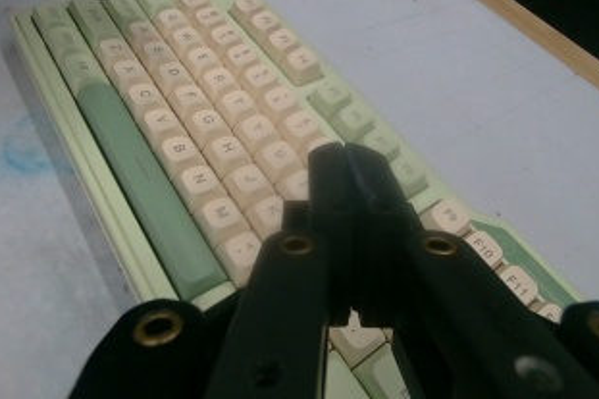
> How wide should I open the fingers to get around the long green spacebar?
Just about 0.7 in.
> What's the z-distance of the long green spacebar from the camera?
I'd estimate 6.2 in.
> How much is the distance from the keyboard near <195, 95> to the long green spacebar near <185, 259>?
The distance is about 3.4 in.
> Give the depth of the keyboard relative to the camera.
Estimated at 8.1 in.
